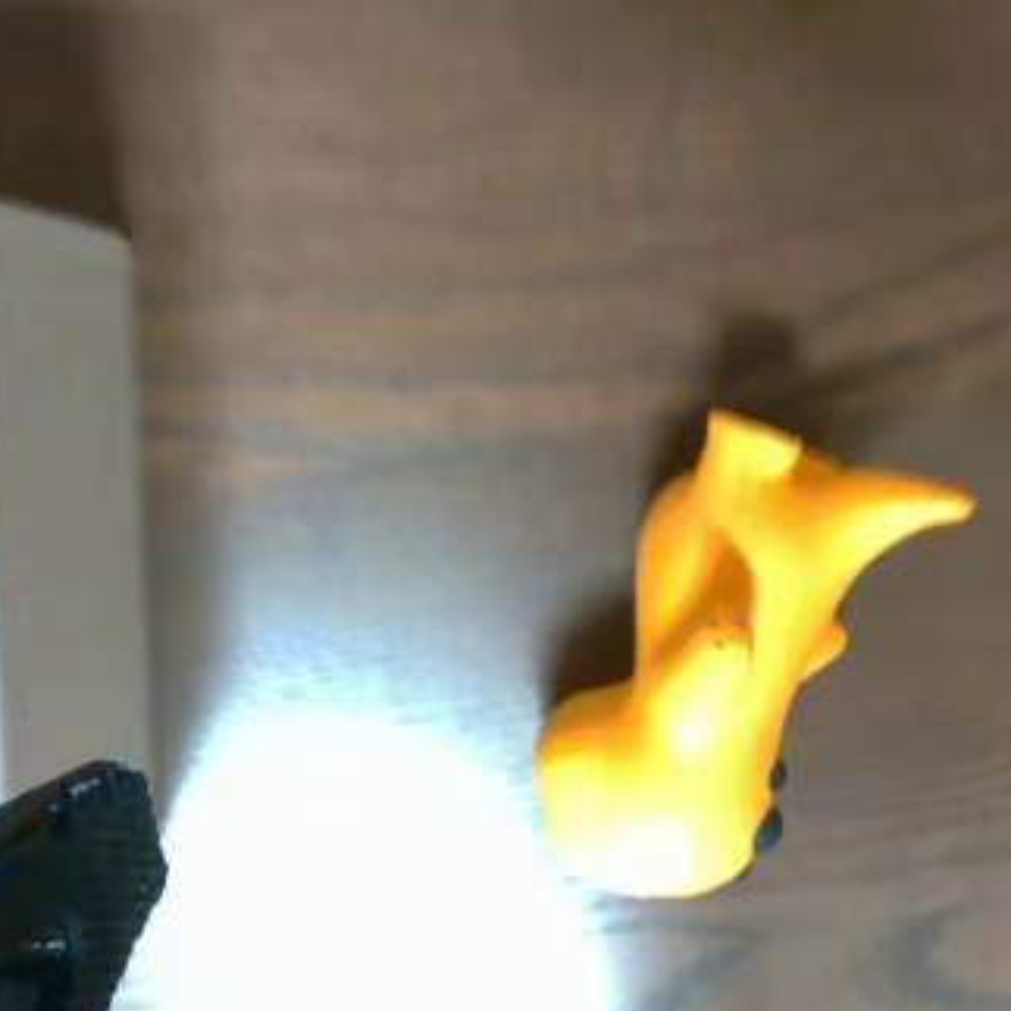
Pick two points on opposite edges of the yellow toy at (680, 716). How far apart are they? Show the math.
Actual size ≈ 13.2 cm
Endpoints: (583, 872), (837, 466)
Apparent size = √((837 - 583)² + (872 - 466)²) = 479 px
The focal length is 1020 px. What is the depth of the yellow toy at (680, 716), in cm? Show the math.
Depth = focal length · actual size / apparent size = 1020 · 13.2 / 479 = 28.1 cm
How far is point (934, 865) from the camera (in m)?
0.351
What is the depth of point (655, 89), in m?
0.304
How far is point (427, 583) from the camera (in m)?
0.314
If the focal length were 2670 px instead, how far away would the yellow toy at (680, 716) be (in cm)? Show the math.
Depth = focal length · actual size / apparent size = 2670 · 13.2 / 479 = 73.6 cm
